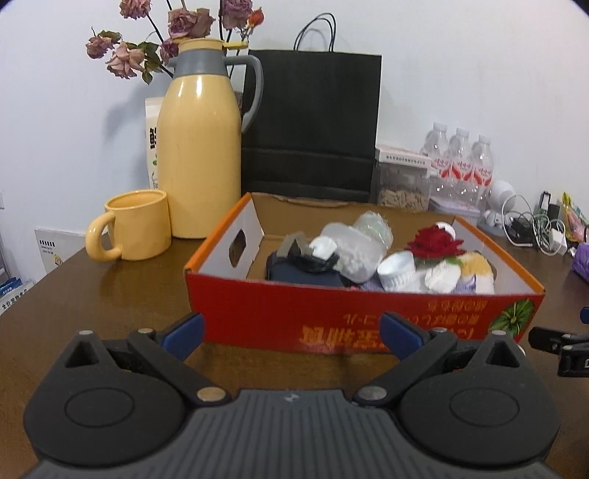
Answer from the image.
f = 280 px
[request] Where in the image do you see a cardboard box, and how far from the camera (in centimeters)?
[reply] (331,314), 19 cm
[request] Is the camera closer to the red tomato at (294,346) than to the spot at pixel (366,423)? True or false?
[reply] not found
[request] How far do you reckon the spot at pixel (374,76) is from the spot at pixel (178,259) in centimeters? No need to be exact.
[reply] 44 cm
